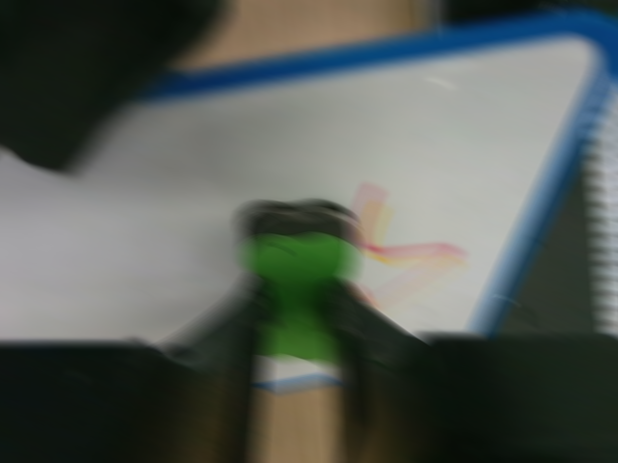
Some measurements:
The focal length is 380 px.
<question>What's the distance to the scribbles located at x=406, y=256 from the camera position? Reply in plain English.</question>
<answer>Approximately 16.4 cm.</answer>
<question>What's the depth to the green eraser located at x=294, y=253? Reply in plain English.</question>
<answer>12.5 cm from the camera.</answer>
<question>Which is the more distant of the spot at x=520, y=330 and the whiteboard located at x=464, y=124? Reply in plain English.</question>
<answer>The spot at x=520, y=330 is further.</answer>
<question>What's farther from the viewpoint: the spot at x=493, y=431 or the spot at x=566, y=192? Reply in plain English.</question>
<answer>It's the spot at x=566, y=192.</answer>
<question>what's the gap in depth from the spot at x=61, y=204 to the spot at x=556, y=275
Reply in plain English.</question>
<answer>Around 14.2 cm deeper.</answer>
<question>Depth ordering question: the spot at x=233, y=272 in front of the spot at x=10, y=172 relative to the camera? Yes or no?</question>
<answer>no</answer>
